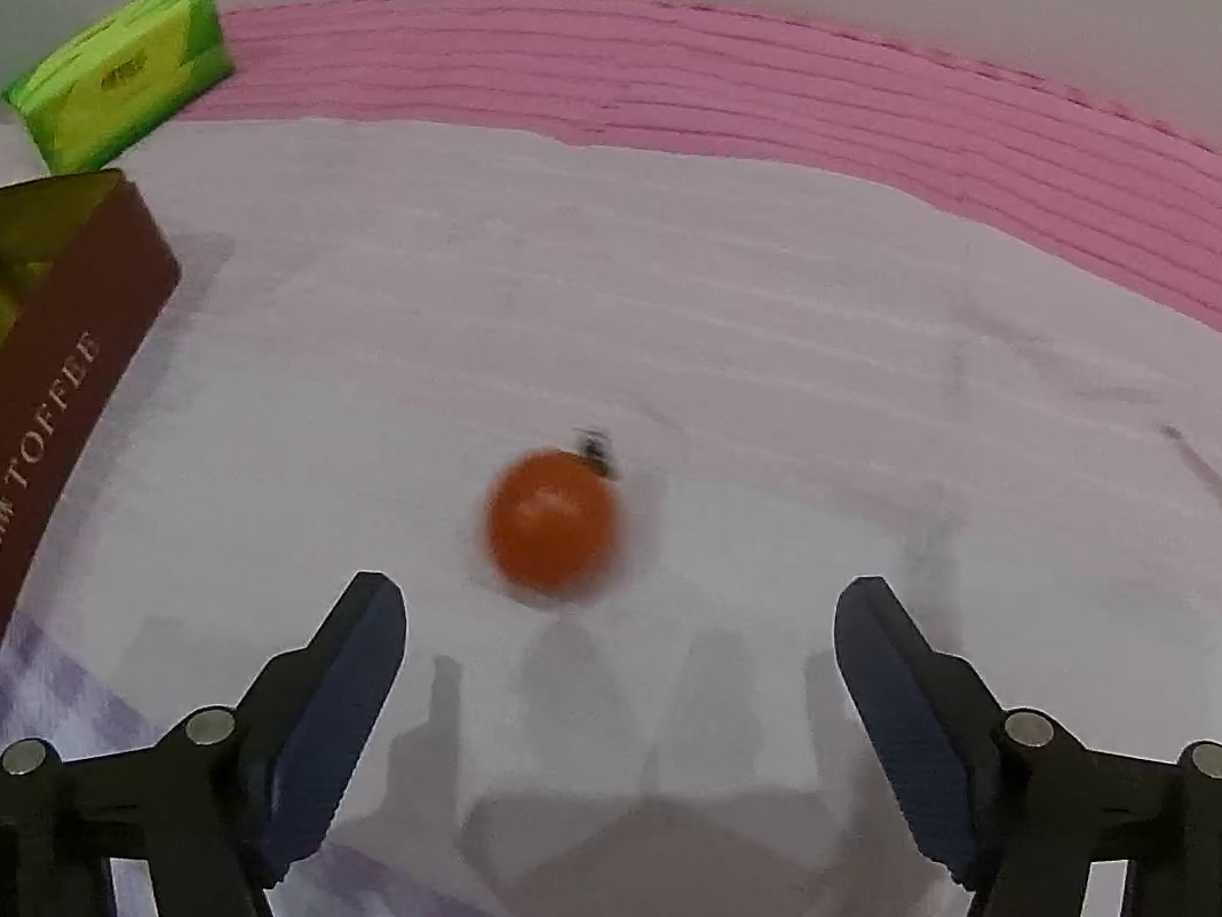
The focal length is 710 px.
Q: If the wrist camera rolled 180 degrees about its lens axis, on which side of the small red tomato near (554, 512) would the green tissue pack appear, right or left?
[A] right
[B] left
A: A
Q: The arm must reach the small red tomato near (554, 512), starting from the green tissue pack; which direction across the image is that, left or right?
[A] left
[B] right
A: B
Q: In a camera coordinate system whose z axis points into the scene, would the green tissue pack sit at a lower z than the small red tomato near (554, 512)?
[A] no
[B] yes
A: A
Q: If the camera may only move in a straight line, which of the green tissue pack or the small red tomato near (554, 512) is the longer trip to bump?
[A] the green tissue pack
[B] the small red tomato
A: A
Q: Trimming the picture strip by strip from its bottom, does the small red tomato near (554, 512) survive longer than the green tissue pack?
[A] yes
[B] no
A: B
